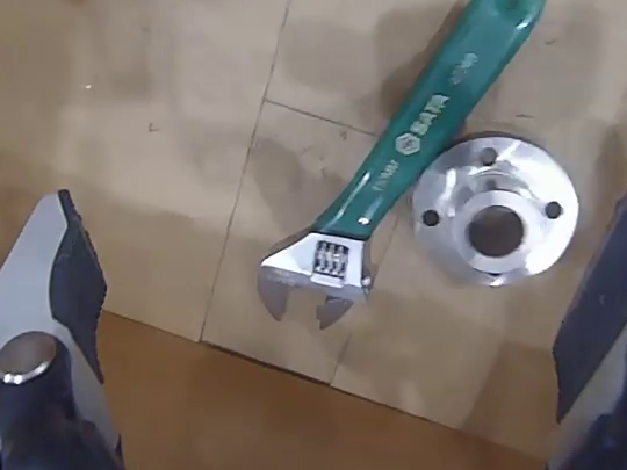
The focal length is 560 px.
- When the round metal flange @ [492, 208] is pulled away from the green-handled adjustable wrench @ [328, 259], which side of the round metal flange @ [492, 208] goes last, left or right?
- Left
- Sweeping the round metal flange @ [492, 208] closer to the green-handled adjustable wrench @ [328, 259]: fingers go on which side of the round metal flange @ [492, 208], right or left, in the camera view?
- Right
